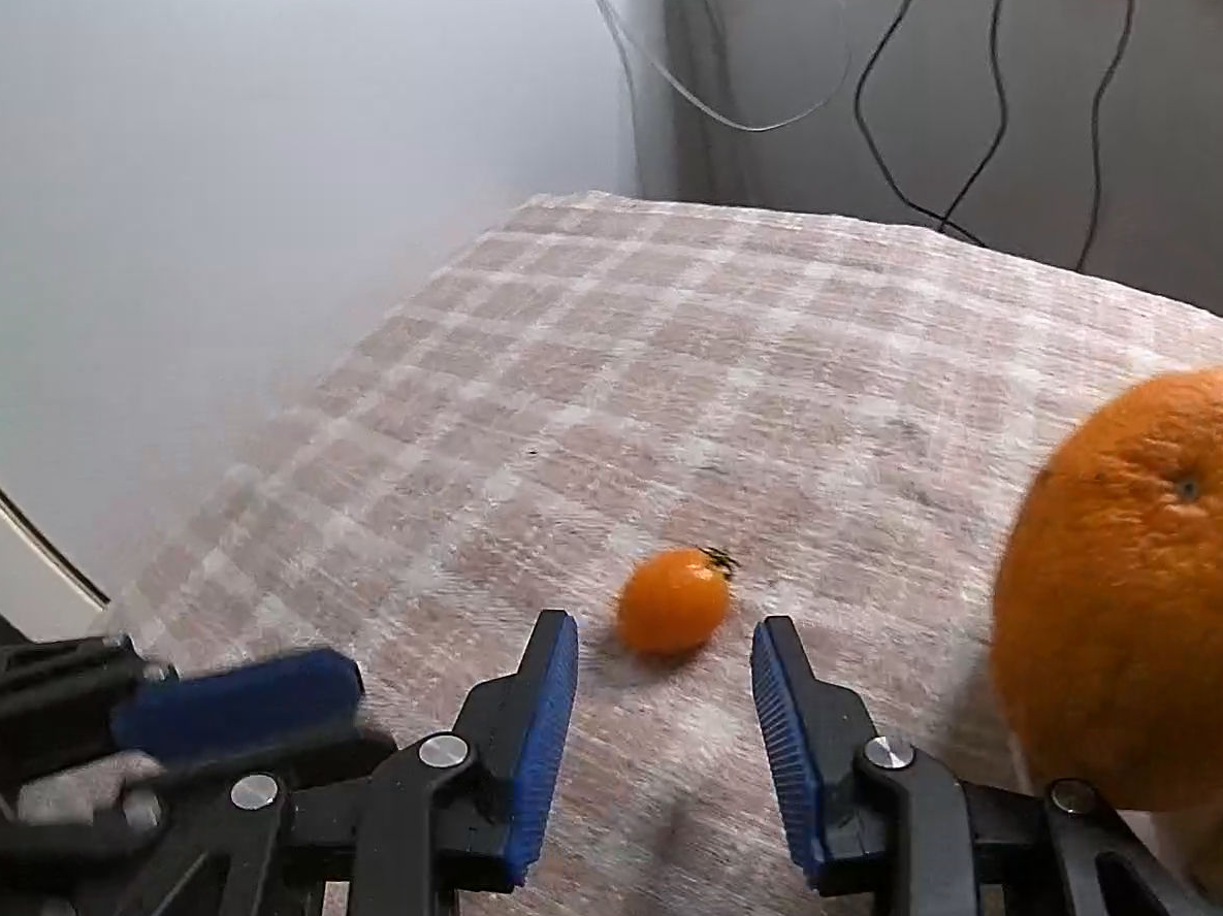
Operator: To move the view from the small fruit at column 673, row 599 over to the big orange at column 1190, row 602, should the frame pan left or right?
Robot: right
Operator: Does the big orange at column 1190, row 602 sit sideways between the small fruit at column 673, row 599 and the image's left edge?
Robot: no
